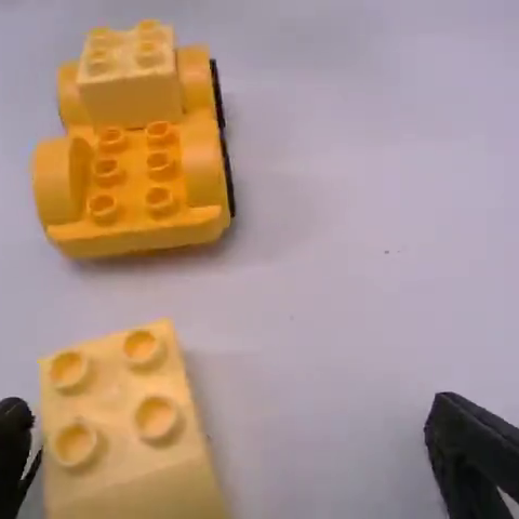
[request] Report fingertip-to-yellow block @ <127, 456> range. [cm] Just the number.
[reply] 2.4
